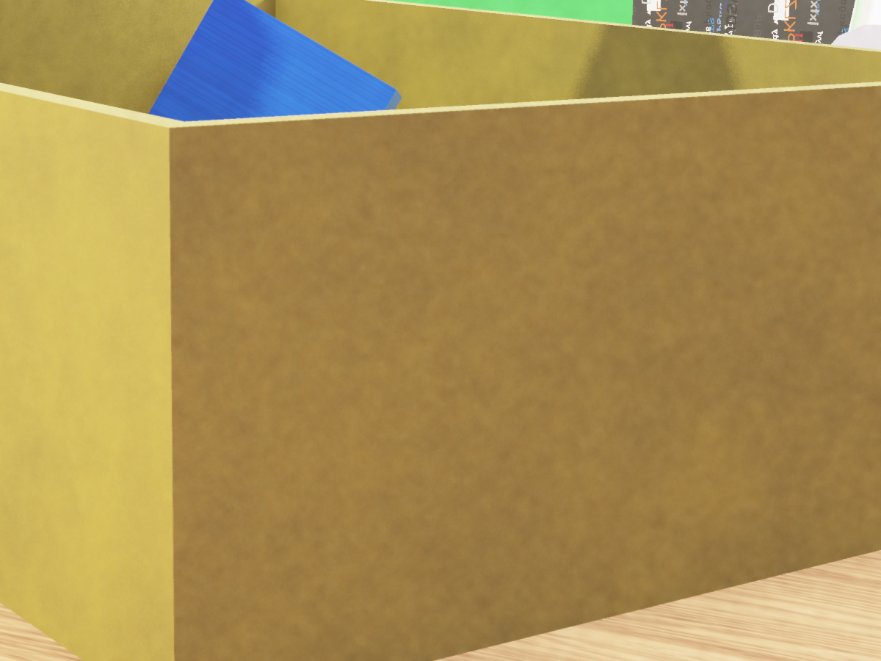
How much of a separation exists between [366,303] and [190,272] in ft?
0.20

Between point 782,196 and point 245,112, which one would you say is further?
point 245,112

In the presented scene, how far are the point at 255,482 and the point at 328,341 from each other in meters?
0.05

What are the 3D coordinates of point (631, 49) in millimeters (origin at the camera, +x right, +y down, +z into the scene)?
(91, -134, 979)

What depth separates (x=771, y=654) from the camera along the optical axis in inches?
25.39

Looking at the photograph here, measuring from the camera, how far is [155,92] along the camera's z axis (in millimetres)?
1201

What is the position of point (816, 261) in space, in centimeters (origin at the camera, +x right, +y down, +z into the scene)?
(12.8, -2.4, 70.1)

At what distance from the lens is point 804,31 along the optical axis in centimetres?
108.8

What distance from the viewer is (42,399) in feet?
2.07

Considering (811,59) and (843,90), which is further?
(811,59)

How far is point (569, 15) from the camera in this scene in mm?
4159

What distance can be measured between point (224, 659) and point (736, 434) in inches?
7.97

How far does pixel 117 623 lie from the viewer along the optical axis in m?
0.61

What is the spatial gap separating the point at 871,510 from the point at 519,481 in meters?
0.17

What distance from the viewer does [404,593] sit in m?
0.62

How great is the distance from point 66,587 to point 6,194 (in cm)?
12.3

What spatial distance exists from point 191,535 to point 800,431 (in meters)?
0.24

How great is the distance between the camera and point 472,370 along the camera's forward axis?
622 millimetres

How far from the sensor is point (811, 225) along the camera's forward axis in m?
0.70

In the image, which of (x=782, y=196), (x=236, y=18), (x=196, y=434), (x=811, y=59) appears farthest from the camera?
(x=811, y=59)

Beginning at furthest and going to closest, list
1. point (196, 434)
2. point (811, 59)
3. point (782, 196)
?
point (811, 59) > point (782, 196) > point (196, 434)

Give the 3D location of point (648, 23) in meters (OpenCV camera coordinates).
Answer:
(0.118, -0.175, 1.164)
